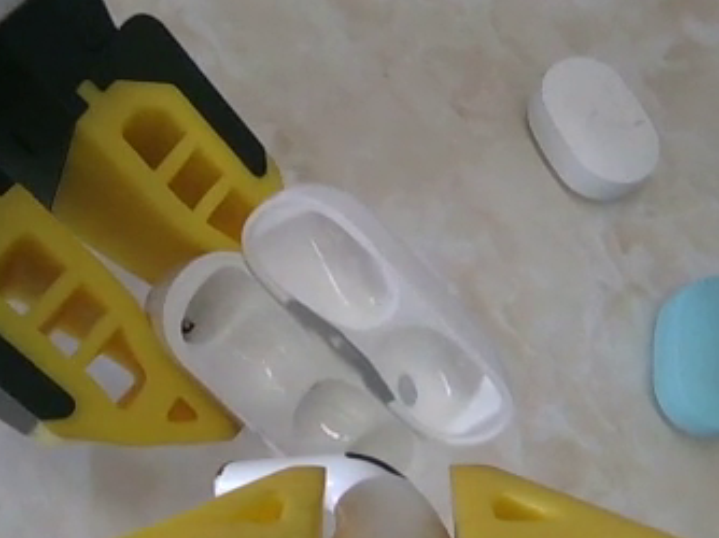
Suppose the photo fades out column by column, beginning on the right. Is the closed white case at (x=595, y=125) gone before the middle of the picture?
yes
To push the closed white case at (x=595, y=125) off the farther of the photo's left and right edges, which side of it do I poke, left or right?
right
